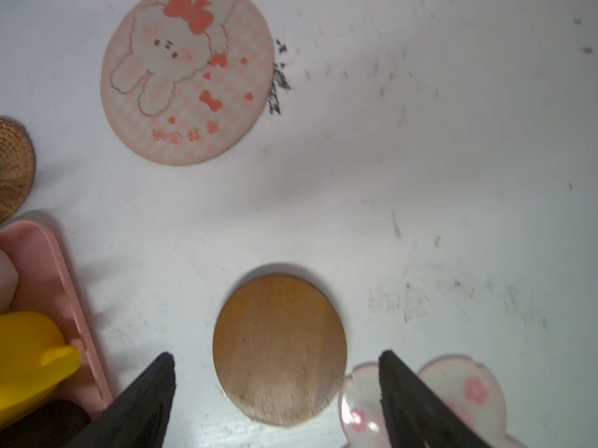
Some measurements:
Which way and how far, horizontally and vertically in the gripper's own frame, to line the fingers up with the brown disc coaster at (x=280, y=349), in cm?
0.4 right and 9.0 down
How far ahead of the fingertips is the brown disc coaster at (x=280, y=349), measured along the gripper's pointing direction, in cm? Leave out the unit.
7.5
